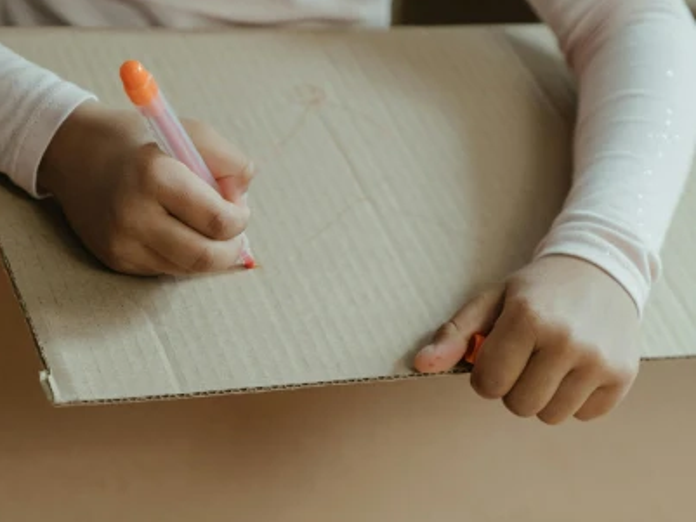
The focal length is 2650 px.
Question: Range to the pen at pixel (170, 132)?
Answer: 1.33 m

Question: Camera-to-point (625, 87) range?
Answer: 1.50 m

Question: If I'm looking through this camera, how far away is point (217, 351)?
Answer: 1.32 m

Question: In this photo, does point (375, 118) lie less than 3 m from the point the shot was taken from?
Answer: yes

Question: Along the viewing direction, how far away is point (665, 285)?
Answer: 1.47 m

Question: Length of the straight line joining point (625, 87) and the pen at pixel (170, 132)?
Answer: 0.31 m

